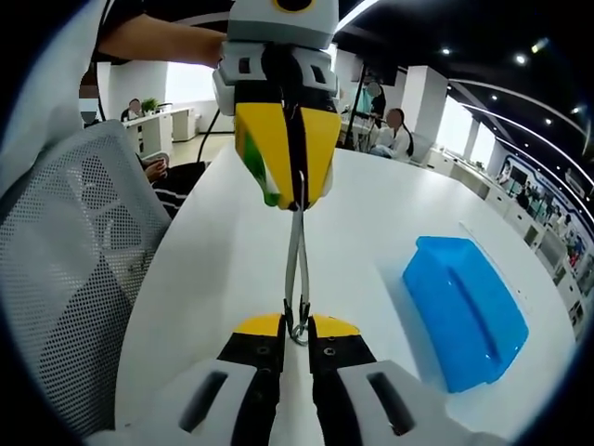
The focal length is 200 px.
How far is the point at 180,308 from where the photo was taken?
5.21 inches

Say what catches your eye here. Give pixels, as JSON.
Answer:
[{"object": "tweezers", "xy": [297, 252]}]

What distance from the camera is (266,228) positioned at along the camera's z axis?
23.7 cm

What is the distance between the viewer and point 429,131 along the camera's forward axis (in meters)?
3.092

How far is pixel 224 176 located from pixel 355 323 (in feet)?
1.068

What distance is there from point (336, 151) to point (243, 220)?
1.618ft

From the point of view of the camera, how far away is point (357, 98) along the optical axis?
144.5 cm

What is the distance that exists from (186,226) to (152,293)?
0.102m

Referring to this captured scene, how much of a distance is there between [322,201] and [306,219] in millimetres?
66

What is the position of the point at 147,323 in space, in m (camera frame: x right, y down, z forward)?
(-0.124, 0.079, 0.110)

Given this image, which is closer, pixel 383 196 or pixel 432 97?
pixel 383 196

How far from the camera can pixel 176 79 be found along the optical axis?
2782mm

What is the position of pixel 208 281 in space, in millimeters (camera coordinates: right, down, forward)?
(-82, 49, 161)

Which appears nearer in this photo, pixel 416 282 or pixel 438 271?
pixel 438 271

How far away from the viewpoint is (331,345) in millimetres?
76

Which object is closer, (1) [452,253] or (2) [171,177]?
(1) [452,253]

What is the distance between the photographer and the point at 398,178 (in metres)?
0.514

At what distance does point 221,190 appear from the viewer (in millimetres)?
297
